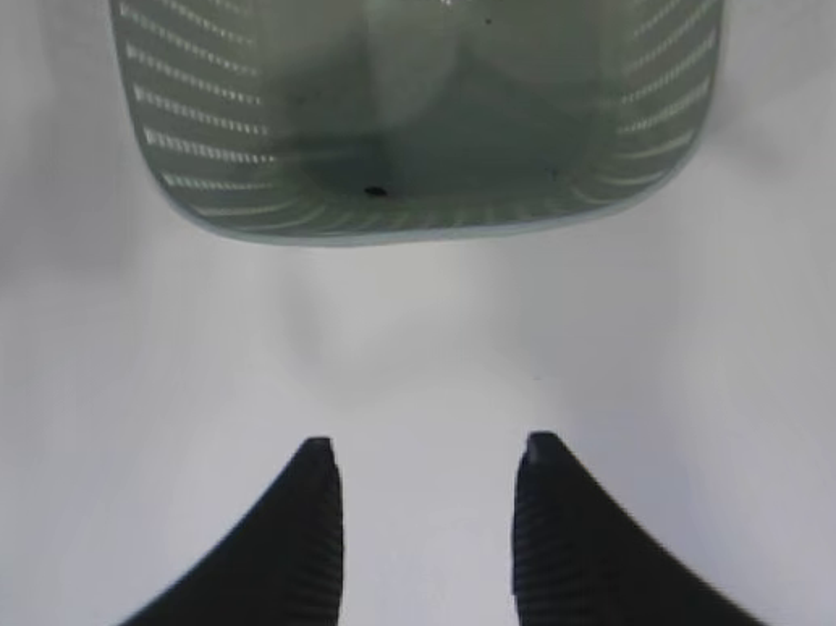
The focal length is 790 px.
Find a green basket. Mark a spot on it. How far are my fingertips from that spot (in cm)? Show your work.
Where the fingertips would meet: pixel (422, 458), depth ≈ 12.1 cm
Green basket: pixel (314, 102), depth ≈ 28.8 cm
Ahead = object depth - fingertip depth = 28.8 - 12.1 = 16.7 cm
Right of the fingertips ≈ -4.1 cm
Down from the fingertips ≈ -9.4 cm
Total distance = √(ahead² + right² + down²) = √(16.7² + (-4.1)² + (-9.4)²) = 19.6 cm
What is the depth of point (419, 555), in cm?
28.8
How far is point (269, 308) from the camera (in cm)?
29.3
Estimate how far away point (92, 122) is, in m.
0.300
